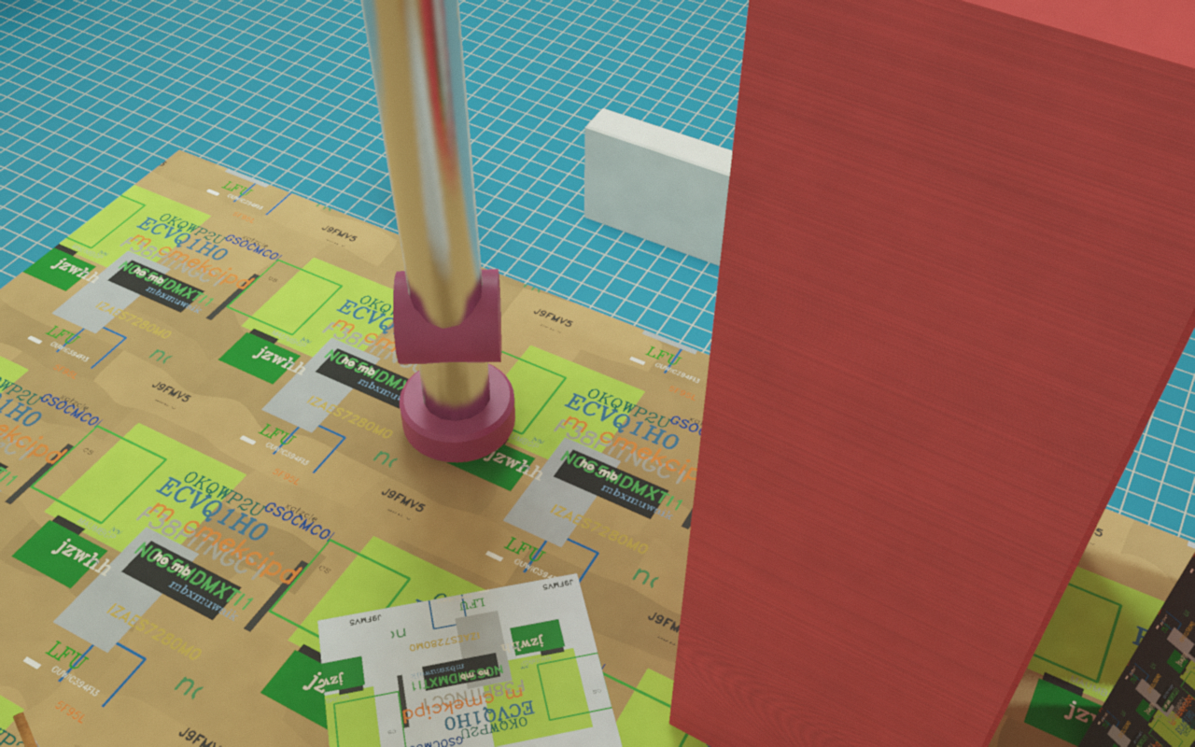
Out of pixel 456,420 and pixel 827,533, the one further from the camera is pixel 456,420.
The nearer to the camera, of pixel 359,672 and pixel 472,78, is pixel 359,672.
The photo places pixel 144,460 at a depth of 44.3 inches.
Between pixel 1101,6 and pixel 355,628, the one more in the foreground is pixel 1101,6.
